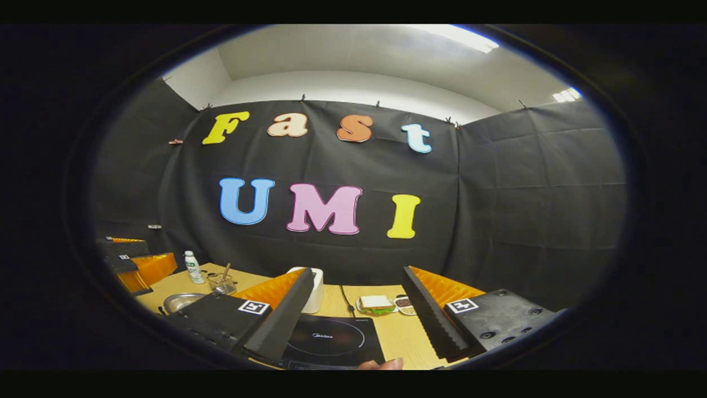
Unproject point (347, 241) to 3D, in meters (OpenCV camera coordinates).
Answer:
(-0.028, 0.230, 0.799)

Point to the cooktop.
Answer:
(334, 340)

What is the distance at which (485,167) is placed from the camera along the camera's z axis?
0.68 m

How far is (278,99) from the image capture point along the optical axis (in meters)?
0.92

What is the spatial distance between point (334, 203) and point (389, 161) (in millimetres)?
369

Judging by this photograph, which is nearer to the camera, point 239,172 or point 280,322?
point 280,322

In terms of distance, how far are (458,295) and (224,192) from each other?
43.36 inches

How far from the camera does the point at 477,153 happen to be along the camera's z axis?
2.409ft

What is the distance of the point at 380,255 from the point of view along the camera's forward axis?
80.1 cm

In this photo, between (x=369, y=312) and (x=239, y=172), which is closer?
(x=369, y=312)

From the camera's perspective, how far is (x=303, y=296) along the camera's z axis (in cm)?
10.6

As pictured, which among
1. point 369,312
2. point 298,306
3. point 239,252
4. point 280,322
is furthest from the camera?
point 239,252

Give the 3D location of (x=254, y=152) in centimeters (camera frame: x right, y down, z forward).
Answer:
(-56.5, -31.5, 81.7)

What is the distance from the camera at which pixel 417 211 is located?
2.734 feet

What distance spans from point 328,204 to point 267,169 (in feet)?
1.32

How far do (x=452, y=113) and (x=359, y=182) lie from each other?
964 millimetres

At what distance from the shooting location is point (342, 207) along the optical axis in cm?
81.0

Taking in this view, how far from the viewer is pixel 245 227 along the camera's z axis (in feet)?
2.55
